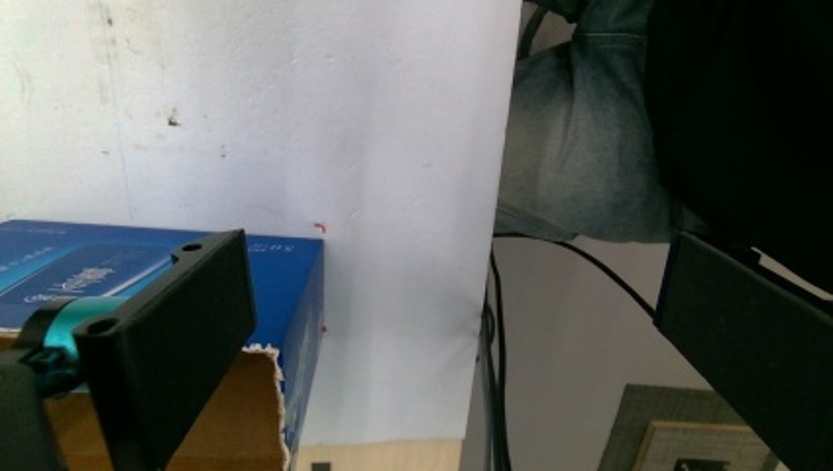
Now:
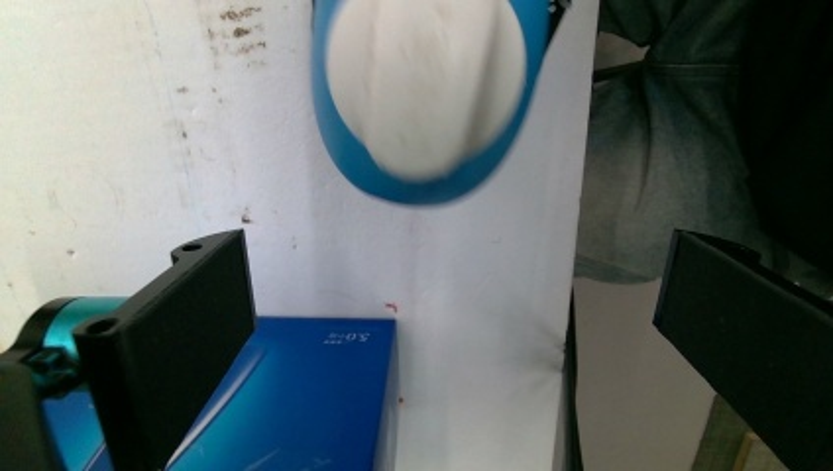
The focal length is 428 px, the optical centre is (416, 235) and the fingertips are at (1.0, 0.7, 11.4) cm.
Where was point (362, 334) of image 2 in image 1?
[287, 246]
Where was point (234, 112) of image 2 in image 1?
[168, 4]
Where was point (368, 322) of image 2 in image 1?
[295, 239]
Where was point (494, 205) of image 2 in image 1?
[426, 128]
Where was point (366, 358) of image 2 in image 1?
[289, 269]
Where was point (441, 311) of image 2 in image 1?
[368, 233]
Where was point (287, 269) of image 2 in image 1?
[214, 180]
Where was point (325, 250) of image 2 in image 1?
[255, 161]
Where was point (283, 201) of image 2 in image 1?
[215, 105]
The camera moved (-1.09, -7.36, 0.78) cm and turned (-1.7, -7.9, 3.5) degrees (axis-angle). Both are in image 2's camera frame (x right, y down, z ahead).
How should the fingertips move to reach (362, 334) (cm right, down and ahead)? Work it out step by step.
In image 1: (287, 246)
Lens distortion: small
Without the rotation = (287, 246) rotated by (1.7, 7.9, -3.5) degrees = (350, 239)
Shift in y = 239 − 334 = -95 px
Pixels from centre = 239 − 235 = 4 px
Depth = (focal length × move down − pixels from centre × move ahead) ÷ shift = (428 × (-7.36) − 4 × 0.78) ÷ (-95) = (-3150.08 − 3.12) ÷ (-95) = -3153.2 ÷ (-95) = 33.2 cm
Right of the camera = (x − centre x) × depth ÷ focal length = (362 − 416) × 33.2 ÷ 428 = -4.2 cm
Down from the camera = (y − centre y) × depth ÷ focal length = (334 − 235) × 33.2 ÷ 428 = 7.7 cm
From the fingertips = (right, down, depth) − fingertips = (-4.2, 7.7, 33.2) − (1.0, 0.7, 11.4) = (-5.2, 7.0, 21.8) cm
Between the fingers? no
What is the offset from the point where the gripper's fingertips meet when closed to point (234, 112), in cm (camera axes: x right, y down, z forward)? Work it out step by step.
In image 1: (168, 4)
Lens distortion: small
Without the rotation = (168, 4) rotated by (1.7, 7.9, -3.5) degrees = (225, 17)
Shift in y = 17 − 112 = -95 px
Pixels from centre = 17 − 235 = -218 px
Depth = (focal length × move down − pixels from centre × move ahead) ÷ shift = (428 × (-7.36) − (-218) × 0.78) ÷ (-95) = (-3150.08 − (-170.04)) ÷ (-95) = -2980.04 ÷ (-95) = 31.4 cm
Right of the camera = (x − centre x) × depth ÷ focal length = (234 − 416) × 31.4 ÷ 428 = -13.4 cm
Down from the camera = (y − centre y) × depth ÷ focal length = (112 − 235) × 31.4 ÷ 428 = -9.0 cm
From the fingertips = (right, down, depth) − fingertips = (-13.4, -9.0, 31.4) − (1.0, 0.7, 11.4) = (-14.4, -9.7, 20.0) cm
Between the fingers? no
